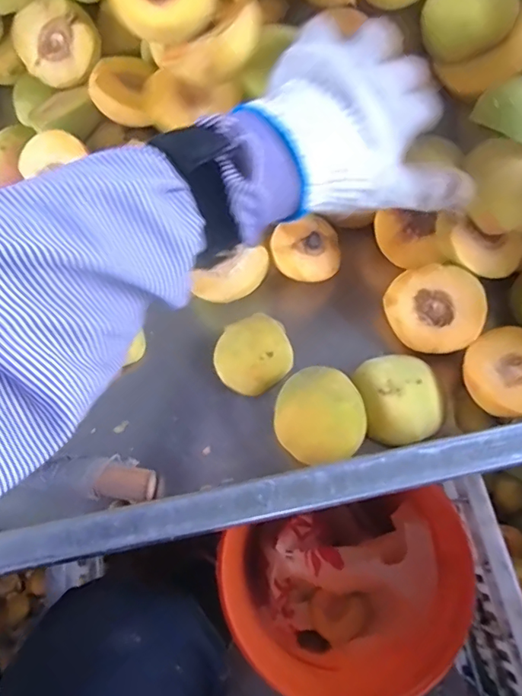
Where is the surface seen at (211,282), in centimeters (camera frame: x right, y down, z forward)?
(-3.5, -4.7, 36.7)

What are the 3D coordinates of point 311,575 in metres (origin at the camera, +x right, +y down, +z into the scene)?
(0.055, 0.246, 0.560)

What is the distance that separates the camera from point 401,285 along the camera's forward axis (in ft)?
1.182

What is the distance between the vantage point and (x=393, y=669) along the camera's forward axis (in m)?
0.494

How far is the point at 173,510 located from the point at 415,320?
204 mm

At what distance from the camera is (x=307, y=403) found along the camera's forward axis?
0.331 m

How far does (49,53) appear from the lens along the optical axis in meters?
0.428

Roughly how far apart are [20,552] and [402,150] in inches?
12.68

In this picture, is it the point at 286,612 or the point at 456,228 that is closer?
the point at 456,228

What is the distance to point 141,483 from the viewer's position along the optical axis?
0.336 metres

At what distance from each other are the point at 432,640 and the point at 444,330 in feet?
1.055

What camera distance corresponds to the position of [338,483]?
0.975 ft

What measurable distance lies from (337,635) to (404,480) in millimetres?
387

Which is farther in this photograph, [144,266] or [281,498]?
[281,498]

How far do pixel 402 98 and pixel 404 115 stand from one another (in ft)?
0.039

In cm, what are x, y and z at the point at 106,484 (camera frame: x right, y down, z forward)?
(-10.0, 8.9, 33.6)

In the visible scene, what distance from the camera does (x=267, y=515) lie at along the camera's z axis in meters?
0.296

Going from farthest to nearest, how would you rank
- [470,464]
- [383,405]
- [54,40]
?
[54,40], [383,405], [470,464]

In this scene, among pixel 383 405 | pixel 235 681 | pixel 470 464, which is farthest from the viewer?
pixel 235 681

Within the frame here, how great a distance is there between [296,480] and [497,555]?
0.252m

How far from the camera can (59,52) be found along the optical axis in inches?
16.87

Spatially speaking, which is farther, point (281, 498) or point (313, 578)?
point (313, 578)

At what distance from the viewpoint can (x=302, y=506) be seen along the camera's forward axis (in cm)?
29.5
